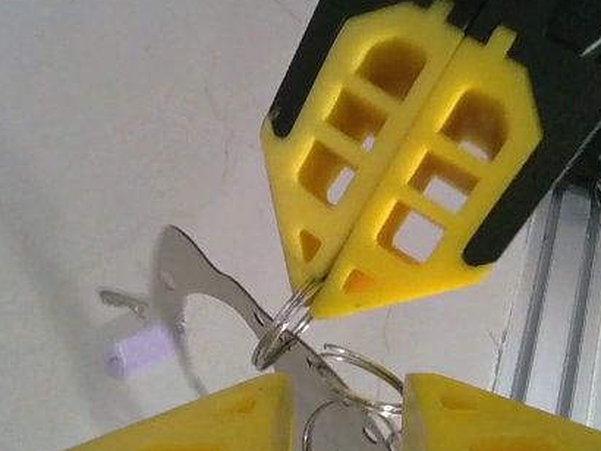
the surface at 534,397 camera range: 36 centimeters
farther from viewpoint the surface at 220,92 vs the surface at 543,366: The surface at 220,92
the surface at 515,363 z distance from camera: 36 centimeters
